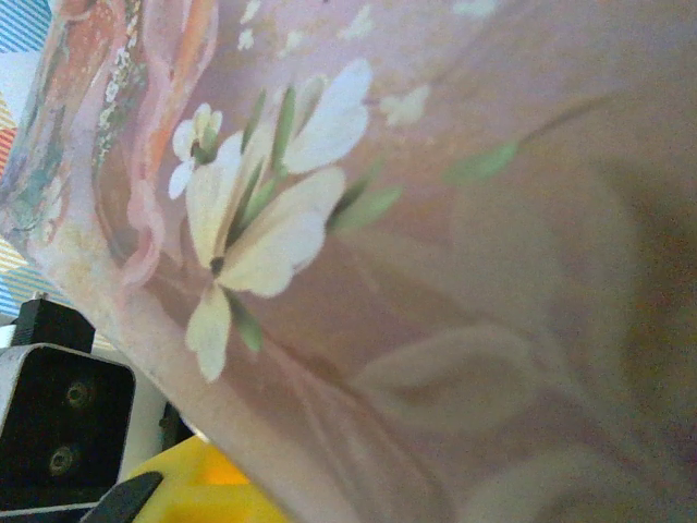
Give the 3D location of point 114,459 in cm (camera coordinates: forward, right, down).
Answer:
(12.9, -6.9, 6.0)

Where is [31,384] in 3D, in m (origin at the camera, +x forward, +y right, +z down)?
(0.111, -0.082, 0.032)

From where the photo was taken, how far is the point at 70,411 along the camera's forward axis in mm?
120

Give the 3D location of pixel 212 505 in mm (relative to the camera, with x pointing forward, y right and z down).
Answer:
(56, -17, 32)

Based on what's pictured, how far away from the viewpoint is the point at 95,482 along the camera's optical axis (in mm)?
123

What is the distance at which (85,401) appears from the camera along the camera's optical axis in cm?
12.4

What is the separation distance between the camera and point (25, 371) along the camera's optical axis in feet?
0.36

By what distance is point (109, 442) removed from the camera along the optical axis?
0.423 feet

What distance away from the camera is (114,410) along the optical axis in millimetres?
132

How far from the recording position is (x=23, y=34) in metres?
0.54

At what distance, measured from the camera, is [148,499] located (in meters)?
0.06

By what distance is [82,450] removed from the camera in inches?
4.81
